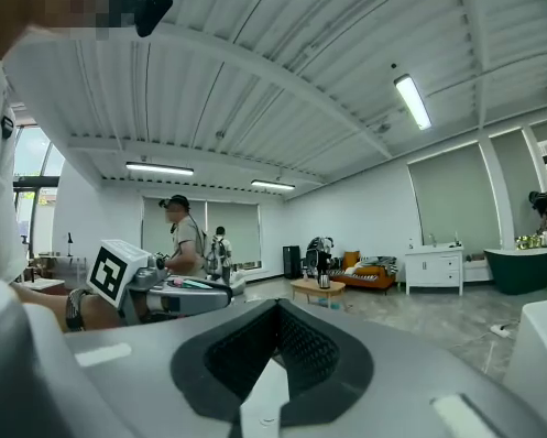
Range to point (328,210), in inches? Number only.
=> 182.4
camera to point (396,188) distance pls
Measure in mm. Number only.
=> 3163
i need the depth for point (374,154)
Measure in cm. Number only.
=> 328.6
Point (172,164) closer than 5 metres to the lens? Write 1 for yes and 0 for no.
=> 1
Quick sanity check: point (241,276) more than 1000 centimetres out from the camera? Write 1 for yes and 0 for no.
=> 0
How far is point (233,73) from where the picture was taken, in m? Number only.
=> 1.425
